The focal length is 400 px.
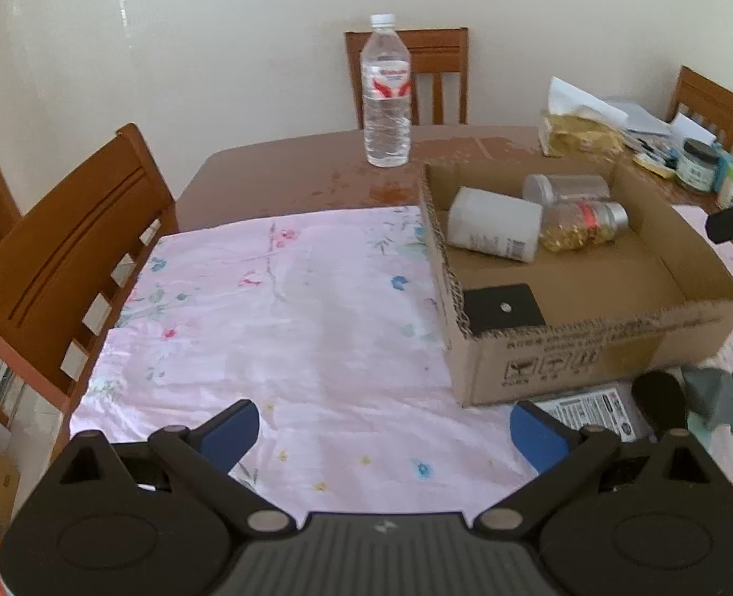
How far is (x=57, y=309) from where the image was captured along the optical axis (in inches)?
14.28

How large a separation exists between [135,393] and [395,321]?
0.23 meters

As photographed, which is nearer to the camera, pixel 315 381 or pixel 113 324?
pixel 315 381

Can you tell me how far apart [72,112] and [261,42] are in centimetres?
81.4

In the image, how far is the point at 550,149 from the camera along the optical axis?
1.771ft

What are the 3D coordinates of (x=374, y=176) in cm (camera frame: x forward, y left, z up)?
(53.0, -1.0, 16.8)

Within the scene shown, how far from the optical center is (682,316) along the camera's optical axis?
20.5 centimetres

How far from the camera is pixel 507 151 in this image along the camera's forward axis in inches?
22.40

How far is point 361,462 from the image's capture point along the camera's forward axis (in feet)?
0.79

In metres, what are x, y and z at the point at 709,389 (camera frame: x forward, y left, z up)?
(0.185, -0.229, -0.060)

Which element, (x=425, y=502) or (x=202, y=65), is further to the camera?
(x=202, y=65)

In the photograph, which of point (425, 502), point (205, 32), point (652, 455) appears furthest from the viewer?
point (205, 32)

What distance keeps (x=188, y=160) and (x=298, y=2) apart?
689 mm

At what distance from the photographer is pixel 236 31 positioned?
1014mm

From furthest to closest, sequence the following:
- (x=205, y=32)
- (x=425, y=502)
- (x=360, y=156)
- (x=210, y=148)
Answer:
(x=210, y=148) → (x=205, y=32) → (x=360, y=156) → (x=425, y=502)

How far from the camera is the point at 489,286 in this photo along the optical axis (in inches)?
12.68

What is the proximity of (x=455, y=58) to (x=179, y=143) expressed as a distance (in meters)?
1.00

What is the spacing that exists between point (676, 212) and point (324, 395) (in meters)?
0.37

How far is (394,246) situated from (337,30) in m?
1.03

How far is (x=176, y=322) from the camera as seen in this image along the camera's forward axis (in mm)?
347

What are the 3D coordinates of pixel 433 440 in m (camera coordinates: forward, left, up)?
(0.247, -0.043, -0.094)

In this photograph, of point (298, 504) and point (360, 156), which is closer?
point (298, 504)

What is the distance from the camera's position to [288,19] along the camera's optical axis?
39.63 inches
